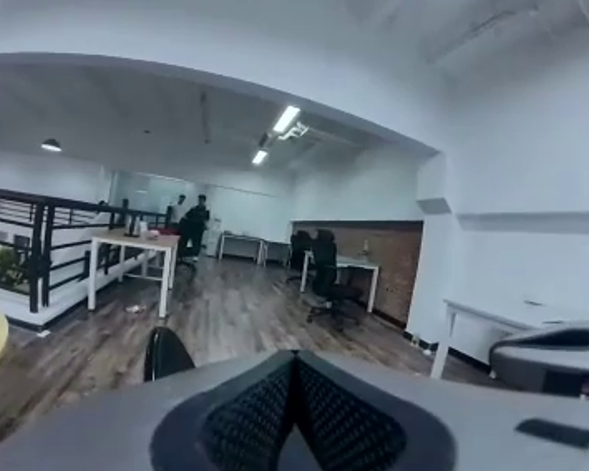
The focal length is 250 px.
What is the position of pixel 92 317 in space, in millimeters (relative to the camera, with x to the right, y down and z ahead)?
(-1881, 782, 1908)

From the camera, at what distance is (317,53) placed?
6.478 feet

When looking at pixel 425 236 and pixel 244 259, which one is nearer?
pixel 425 236

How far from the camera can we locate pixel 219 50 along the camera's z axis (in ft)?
5.640

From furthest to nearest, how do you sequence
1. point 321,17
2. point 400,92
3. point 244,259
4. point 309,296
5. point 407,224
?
point 244,259
point 309,296
point 407,224
point 400,92
point 321,17

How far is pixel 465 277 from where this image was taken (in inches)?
90.93

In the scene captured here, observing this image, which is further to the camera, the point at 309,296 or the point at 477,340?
the point at 309,296

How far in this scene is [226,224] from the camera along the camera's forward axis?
612.9 centimetres

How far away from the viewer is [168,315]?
241.7 cm

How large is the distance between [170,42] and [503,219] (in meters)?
3.374

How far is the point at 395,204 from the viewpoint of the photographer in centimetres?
354.5

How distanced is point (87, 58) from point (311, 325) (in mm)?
3509

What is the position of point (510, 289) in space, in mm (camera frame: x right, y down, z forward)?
(1958, 505, 1852)

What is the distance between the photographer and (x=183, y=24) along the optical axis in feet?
5.259

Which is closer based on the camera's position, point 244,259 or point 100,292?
point 100,292

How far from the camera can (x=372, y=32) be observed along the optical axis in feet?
6.994

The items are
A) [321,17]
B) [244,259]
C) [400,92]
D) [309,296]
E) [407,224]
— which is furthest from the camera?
[244,259]

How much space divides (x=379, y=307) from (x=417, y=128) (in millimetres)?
2476

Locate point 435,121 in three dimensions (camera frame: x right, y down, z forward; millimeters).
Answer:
(1615, -1291, 2492)

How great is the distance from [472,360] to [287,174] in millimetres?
5568

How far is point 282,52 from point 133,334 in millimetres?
2758

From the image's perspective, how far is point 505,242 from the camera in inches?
77.47

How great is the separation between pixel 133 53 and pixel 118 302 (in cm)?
247.2
